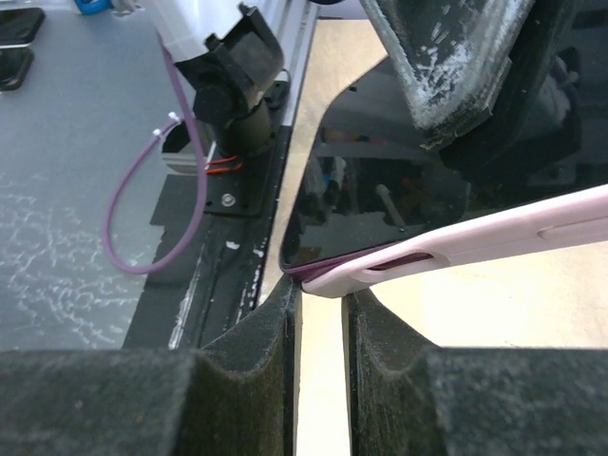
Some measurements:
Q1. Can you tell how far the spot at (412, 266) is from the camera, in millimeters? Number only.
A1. 87

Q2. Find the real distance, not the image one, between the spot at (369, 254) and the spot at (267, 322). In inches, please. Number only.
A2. 1.1

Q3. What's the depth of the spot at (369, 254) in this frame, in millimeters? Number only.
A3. 97

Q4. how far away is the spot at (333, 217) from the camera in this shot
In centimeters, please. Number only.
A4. 11.3

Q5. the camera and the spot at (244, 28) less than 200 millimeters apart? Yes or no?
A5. No

